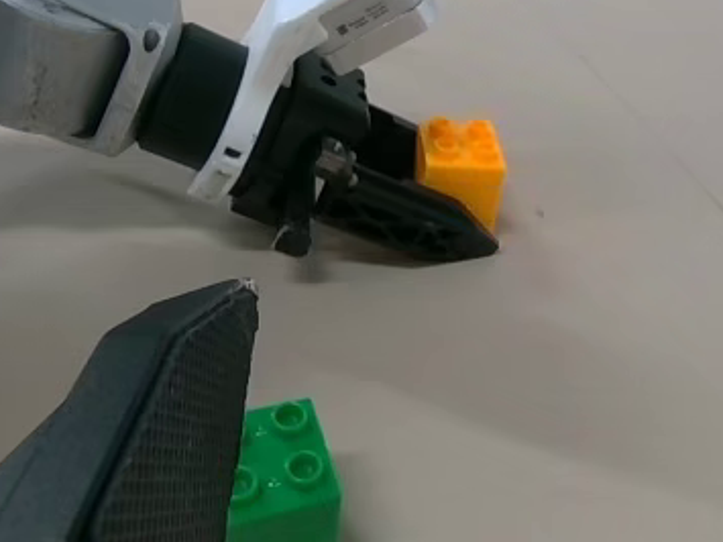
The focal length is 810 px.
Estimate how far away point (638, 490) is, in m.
0.246
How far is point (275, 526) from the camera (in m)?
0.193
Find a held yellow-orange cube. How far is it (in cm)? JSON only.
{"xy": [463, 168], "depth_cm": 31.0}
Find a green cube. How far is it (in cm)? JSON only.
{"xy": [280, 496], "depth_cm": 19.3}
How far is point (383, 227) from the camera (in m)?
0.302
